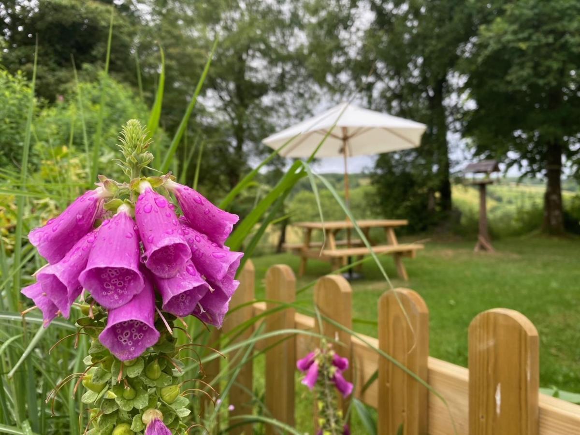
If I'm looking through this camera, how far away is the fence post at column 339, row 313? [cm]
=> Somewhere near 136.1 cm.
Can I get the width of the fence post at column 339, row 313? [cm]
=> roughly 7.7 cm
